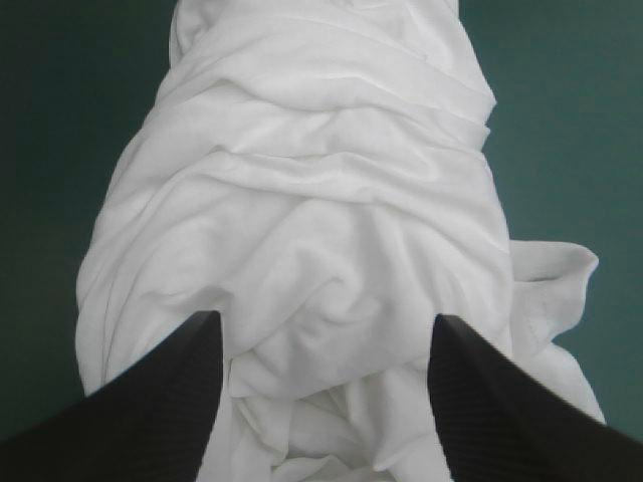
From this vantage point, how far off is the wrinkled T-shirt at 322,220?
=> 20.0 centimetres.
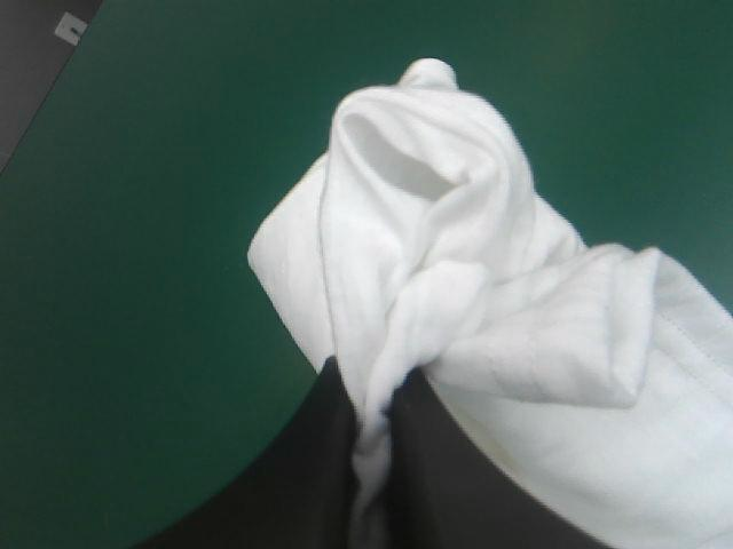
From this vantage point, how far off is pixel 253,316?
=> 35.2 centimetres.
